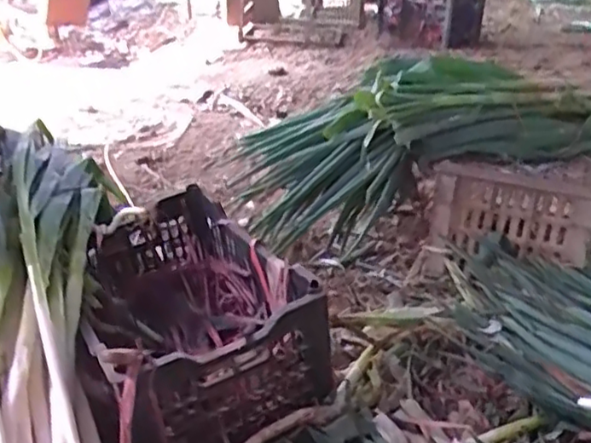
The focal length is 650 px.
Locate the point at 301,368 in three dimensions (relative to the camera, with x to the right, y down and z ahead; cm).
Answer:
(0.9, 22.9, 100.5)

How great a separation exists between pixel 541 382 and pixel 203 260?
670mm

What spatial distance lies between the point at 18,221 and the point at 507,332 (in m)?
0.840

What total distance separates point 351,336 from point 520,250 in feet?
1.329

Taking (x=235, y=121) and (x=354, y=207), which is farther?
(x=235, y=121)

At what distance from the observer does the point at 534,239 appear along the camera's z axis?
4.329ft

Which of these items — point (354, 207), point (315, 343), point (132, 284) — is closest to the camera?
point (315, 343)

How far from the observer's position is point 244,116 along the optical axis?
2.322 meters

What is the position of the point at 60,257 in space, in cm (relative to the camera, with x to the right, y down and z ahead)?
(-36.6, 5.6, 100.4)

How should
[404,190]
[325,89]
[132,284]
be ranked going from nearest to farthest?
1. [132,284]
2. [404,190]
3. [325,89]

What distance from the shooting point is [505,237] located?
53.35 inches

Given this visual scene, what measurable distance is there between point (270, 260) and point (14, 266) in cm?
39.5

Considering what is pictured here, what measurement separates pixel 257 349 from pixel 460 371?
36.5 centimetres

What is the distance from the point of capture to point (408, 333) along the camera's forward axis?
113.1 cm

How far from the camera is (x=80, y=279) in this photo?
1.022m

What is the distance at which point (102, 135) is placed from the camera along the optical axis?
7.954 feet

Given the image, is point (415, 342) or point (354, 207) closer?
point (415, 342)

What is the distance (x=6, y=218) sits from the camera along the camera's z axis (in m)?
1.046

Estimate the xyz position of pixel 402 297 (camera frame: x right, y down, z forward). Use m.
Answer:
(0.221, 0.158, 1.343)

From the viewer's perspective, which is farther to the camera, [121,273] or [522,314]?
[121,273]

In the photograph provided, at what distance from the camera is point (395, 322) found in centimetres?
115.8

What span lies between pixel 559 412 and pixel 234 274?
0.604 metres

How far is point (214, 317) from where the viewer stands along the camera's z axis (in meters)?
1.173
